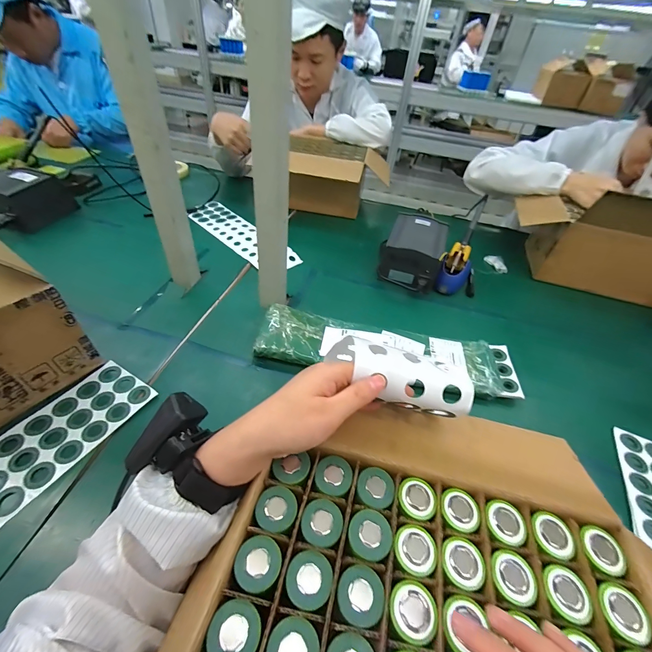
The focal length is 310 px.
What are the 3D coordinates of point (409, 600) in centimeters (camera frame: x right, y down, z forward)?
(5.8, 19.2, 21.9)

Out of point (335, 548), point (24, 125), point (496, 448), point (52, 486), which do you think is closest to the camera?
point (335, 548)

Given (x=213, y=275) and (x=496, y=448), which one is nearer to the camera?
(x=496, y=448)

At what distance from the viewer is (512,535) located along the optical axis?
251mm

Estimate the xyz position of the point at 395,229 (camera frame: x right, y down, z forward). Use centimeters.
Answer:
(15.9, -22.2, 71.6)

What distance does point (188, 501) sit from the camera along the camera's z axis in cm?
24.6

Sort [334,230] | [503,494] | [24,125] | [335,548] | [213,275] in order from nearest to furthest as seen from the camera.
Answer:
[335,548], [503,494], [213,275], [334,230], [24,125]

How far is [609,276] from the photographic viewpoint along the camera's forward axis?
0.735m

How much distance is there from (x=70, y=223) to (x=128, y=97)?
1.949 ft

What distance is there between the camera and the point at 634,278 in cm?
71.4

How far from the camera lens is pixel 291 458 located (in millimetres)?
282

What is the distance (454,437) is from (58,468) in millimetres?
470

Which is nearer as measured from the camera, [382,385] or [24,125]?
[382,385]

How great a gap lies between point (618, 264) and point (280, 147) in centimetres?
78.4

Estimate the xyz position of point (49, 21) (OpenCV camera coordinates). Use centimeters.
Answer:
(-95.7, -105.5, 108.1)

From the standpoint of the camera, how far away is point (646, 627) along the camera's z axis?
0.713 ft

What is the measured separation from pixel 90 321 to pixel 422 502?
0.587m

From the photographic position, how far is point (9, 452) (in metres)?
0.396

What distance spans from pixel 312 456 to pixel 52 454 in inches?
14.28

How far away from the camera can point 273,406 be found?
0.822 ft

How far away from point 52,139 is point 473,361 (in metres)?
1.676

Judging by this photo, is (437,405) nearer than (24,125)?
Yes

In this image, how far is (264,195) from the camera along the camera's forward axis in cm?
46.2
